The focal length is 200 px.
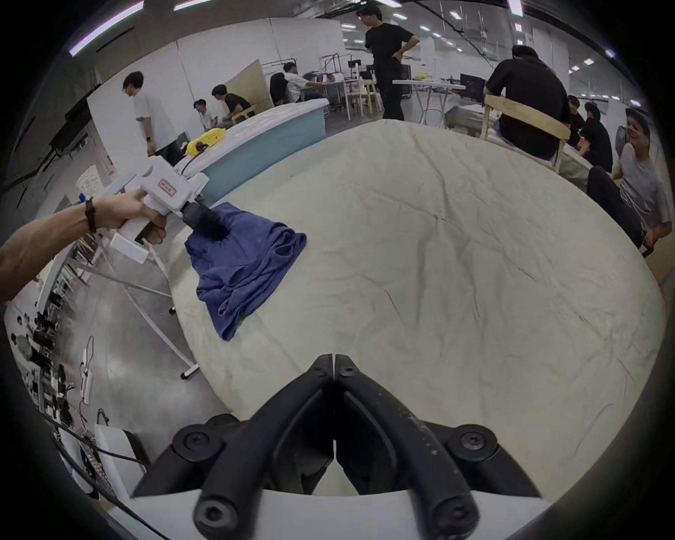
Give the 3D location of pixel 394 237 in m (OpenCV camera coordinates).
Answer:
(0.095, -0.056, 0.321)

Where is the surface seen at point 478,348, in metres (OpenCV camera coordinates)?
(0.173, 0.096, 0.194)

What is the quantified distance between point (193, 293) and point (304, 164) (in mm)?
481

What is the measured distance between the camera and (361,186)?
429mm

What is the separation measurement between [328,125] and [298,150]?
2958 millimetres

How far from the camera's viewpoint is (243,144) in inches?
18.85

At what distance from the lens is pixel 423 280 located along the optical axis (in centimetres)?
26.5

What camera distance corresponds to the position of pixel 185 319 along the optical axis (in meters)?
0.292

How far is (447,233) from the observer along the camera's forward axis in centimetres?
30.7

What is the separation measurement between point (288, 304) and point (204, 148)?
26.75 inches

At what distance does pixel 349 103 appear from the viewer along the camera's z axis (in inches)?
124.85

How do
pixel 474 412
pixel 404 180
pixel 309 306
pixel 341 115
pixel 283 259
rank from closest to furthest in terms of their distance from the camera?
pixel 474 412 → pixel 309 306 → pixel 283 259 → pixel 404 180 → pixel 341 115

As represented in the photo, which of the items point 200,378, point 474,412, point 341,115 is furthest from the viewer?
point 341,115

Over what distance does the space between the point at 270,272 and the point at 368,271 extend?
152 mm

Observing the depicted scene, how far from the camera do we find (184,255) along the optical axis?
40.3 centimetres

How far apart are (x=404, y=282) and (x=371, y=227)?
0.125 m

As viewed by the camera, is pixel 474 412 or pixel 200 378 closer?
pixel 474 412

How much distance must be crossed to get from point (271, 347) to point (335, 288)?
0.121 m

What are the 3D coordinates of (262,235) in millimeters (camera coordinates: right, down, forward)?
(-130, -61, 325)

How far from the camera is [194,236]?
0.358 m

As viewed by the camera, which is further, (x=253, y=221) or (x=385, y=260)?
(x=253, y=221)

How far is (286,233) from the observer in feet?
1.087

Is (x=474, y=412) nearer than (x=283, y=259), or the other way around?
(x=474, y=412)
